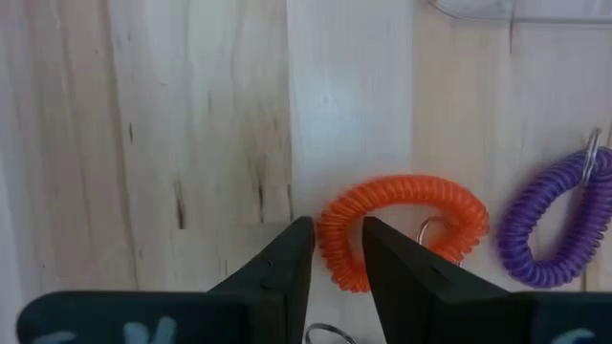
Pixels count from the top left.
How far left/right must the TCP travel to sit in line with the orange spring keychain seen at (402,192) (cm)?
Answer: 1.8 right
